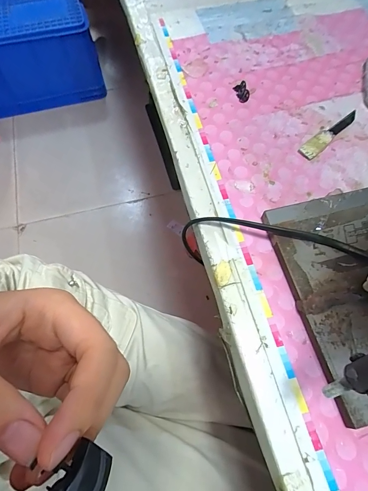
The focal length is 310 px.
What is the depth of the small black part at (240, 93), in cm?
30.5
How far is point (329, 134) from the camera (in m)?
0.285
